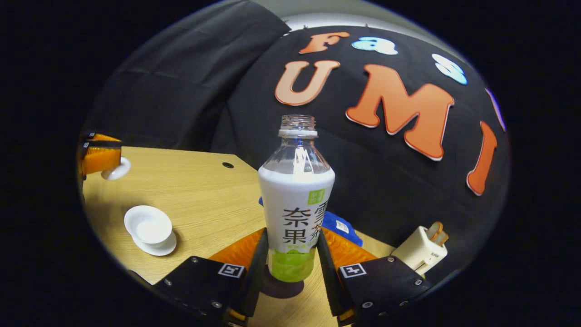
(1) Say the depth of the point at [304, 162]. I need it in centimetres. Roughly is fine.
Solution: about 9 centimetres
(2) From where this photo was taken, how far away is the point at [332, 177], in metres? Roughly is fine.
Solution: about 0.09 metres
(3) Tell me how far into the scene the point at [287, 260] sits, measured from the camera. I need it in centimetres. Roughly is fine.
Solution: about 10 centimetres
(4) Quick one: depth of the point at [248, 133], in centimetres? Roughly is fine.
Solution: about 66 centimetres
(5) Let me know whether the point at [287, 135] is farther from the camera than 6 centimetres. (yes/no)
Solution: yes
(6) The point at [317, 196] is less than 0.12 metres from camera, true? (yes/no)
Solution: yes
